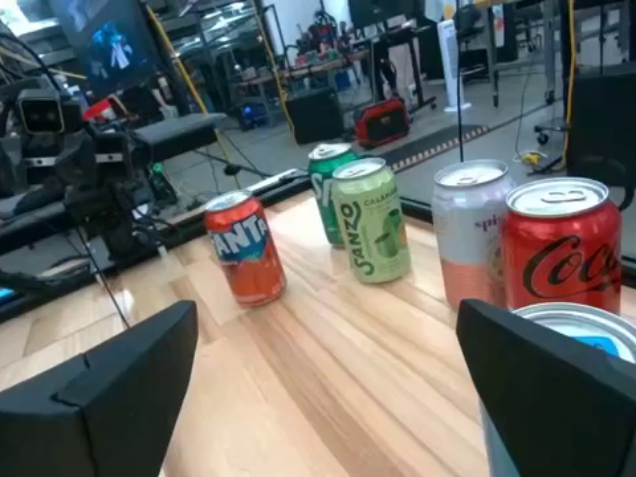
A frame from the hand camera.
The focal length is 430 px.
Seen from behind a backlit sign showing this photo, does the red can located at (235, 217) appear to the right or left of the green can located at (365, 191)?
right
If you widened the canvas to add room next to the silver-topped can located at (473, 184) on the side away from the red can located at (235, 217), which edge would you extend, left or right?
right
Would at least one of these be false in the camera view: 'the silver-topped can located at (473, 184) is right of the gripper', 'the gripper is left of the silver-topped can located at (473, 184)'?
no
